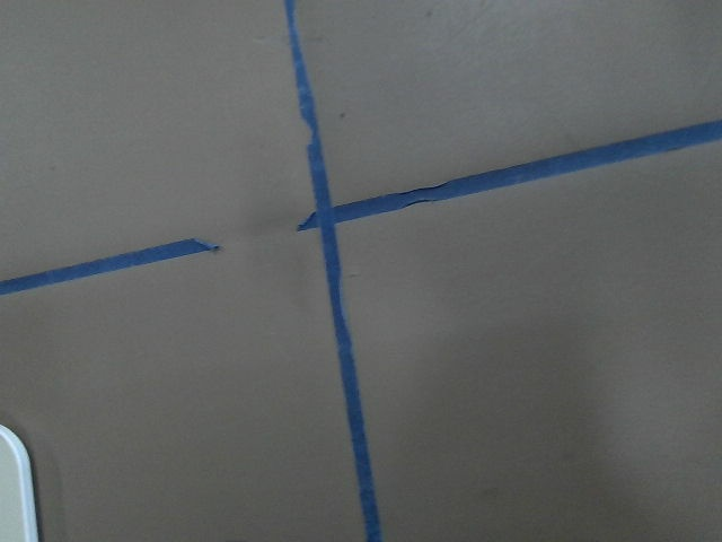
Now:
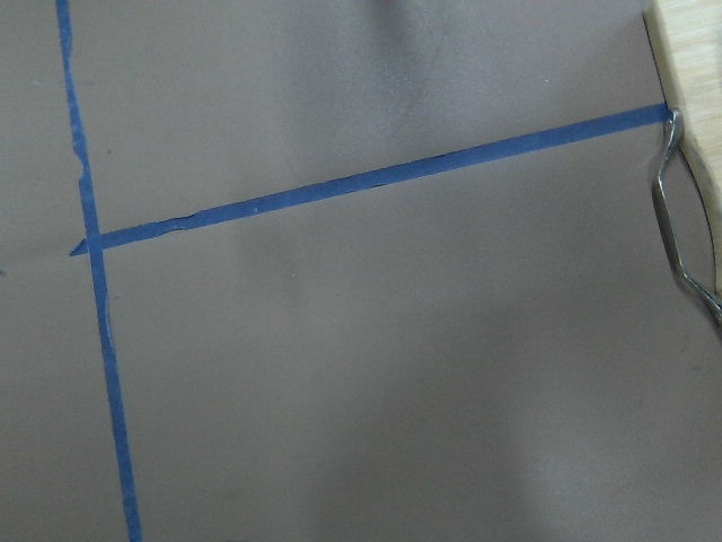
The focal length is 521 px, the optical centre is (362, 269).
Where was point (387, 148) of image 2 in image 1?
[689, 106]
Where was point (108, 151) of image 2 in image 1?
[341, 115]
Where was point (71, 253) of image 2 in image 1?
[300, 227]
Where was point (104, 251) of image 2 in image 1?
[337, 225]
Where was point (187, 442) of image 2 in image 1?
[435, 434]
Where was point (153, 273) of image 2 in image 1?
[395, 250]
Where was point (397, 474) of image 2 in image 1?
[694, 484]
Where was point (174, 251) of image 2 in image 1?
[419, 225]
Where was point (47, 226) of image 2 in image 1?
[272, 197]
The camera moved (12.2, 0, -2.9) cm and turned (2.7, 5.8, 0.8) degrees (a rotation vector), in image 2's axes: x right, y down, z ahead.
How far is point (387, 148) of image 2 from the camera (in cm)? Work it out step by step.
Match in image 1: (689, 106)
Lens distortion: small
Corrected for the turn = (689, 106) rotated by (-2.7, -5.8, -0.8) degrees = (614, 137)
Parallax in x = 614 − 387 = 227 px
Pixels from centre = 614 − 362 = 252 px
Depth = (focal length × move right − pixels from centre × move ahead) ÷ parallax = (521 × 12.2 − 252 × (-2.9)) ÷ 227 = (6356.2 − (-730.8)) ÷ 227 = 7087 ÷ 227 = 31.2 cm
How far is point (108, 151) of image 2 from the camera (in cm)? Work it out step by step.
Match in image 1: (341, 115)
Lens distortion: small
Corrected for the turn = (341, 115) rotated by (-2.7, -5.8, -0.8) degrees = (286, 141)
Parallax in x = 286 − 108 = 178 px
Pixels from centre = 286 − 362 = -76 px
Depth = (focal length × move right − pixels from centre × move ahead) ÷ parallax = (521 × 12.2 − (-76) × (-2.9)) ÷ 178 = (6356.2 − 220.4) ÷ 178 = 6135.8 ÷ 178 = 34.5 cm
